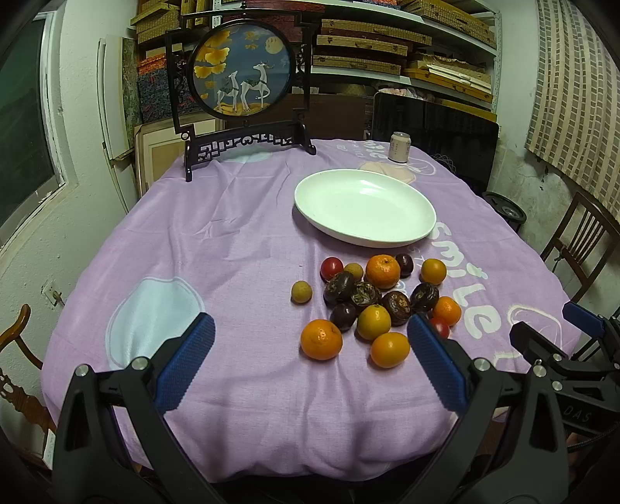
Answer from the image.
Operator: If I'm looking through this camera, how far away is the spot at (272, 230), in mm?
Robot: 377
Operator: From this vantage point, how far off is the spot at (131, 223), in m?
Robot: 0.385
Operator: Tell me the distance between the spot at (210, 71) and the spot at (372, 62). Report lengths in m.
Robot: 1.049
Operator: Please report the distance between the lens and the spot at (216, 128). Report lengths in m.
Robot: 1.184
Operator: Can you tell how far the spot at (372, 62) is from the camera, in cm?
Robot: 103.8
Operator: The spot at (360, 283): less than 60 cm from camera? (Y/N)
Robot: Y
